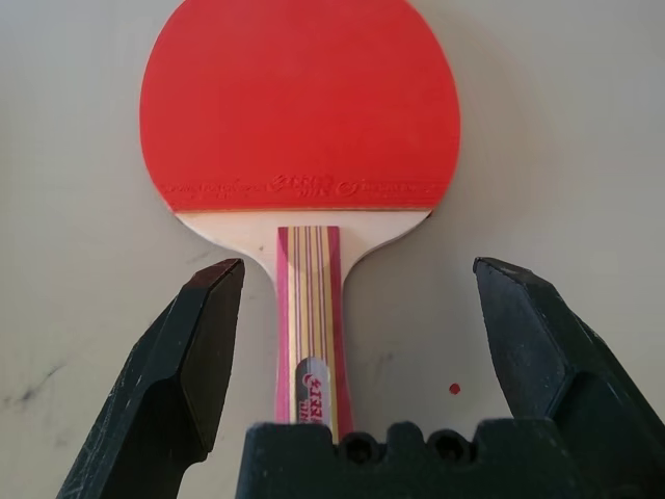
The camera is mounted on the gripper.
Where along the depth axis is the small silver badge located at 310,383, counting from the camera? Roughly is fine. Answer in a sentence.
The camera's distance to the small silver badge located at 310,383 comes out to 14 centimetres.
34 centimetres — is the ping-pong paddle located at 301,115 closer than that to the camera? Yes or no?
yes
Let me know the depth of the spot at pixel 160,281. Roughly is fine. Answer in a sentence.
The spot at pixel 160,281 has a depth from the camera of 18 centimetres.
Tell me the distance between the camera and the spot at pixel 193,453. Roughly is fine. Answer in a sentence.
Measured from the camera, the spot at pixel 193,453 is 9 centimetres away.
What depth does the camera see the spot at pixel 589,419 at? Roughly is fine. Answer in a sentence.
From where the picture was taken, the spot at pixel 589,419 is about 8 centimetres away.
is the spot at pixel 150,382 behind the spot at pixel 208,62 depth-wise
Yes or no?
no
